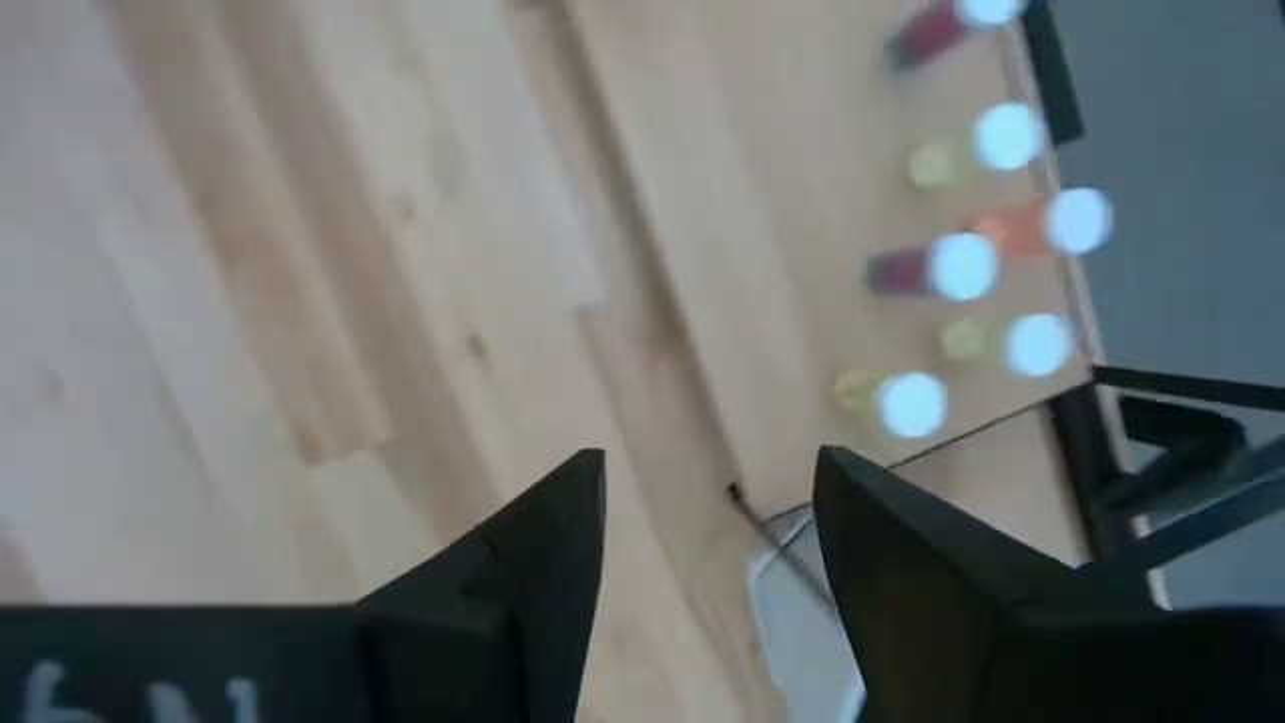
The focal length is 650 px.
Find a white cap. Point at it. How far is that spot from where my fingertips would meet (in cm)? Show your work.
Where the fingertips would meet: pixel (713, 475), depth ≈ 10.9 cm
White cap: pixel (1077, 217), depth ≈ 26.5 cm
Forward = object depth − fingertip depth = 26.5 − 10.9 = 15.6 cm
Right of the fingertips ≈ 16.6 cm
Down from the fingertips ≈ -7.9 cm
Total distance = √(forward² + right² + down²) = √(15.6² + 16.6² + (-7.9)²) = 24.1 cm
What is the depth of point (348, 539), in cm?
33.5
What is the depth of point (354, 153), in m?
0.320
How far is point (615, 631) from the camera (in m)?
0.362
